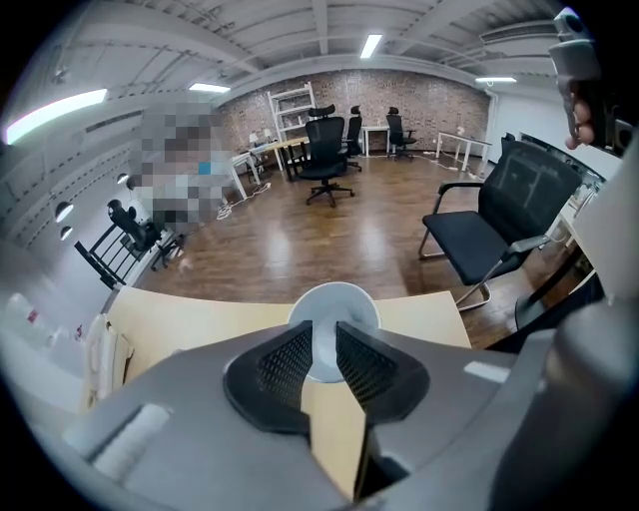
extra camera distance pixel (346, 191) compared to pixel (264, 322) = 1.95 meters
extra camera distance pixel (192, 234) compared to pixel (397, 234) = 0.77 meters
extra camera distance pixel (290, 195) compared to the cup located at (337, 302) = 2.22 meters
extra camera distance pixel (322, 232) compared to pixel (213, 332) = 1.34 meters
d(the cup located at (337, 302), pixel (192, 234)) = 3.00 meters
